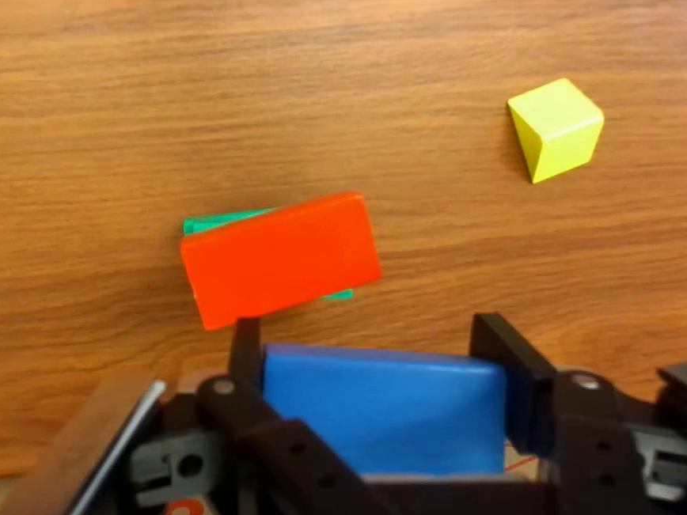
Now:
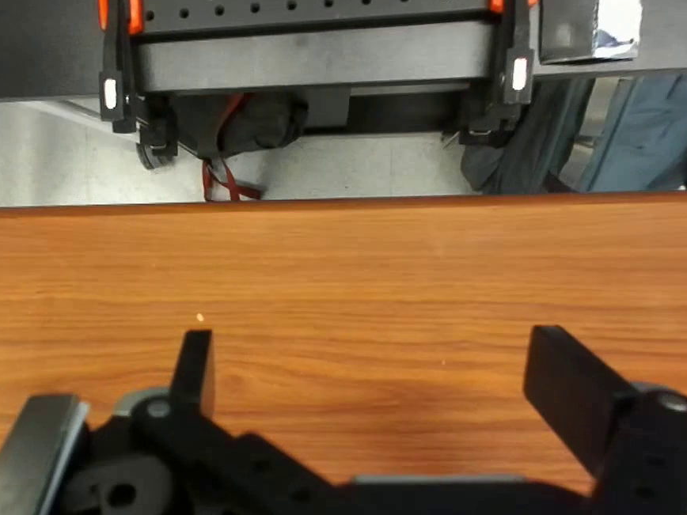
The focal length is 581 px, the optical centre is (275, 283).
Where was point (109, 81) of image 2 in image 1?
out of view
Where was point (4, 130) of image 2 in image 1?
out of view
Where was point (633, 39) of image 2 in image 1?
out of view
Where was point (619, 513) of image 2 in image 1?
on the gripper
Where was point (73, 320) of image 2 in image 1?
out of view
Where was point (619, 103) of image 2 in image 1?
out of view
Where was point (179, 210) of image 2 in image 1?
out of view
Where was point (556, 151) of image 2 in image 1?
out of view
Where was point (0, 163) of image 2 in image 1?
out of view
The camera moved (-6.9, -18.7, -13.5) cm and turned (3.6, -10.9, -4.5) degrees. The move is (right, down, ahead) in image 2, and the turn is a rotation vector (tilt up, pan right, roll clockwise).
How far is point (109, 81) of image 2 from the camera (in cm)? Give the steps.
In image 1: out of view, so can't triangulate
Estimated depth ≈ 39.5 cm
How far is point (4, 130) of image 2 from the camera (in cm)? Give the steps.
In image 1: out of view, so can't triangulate
Estimated depth ≈ 124.6 cm
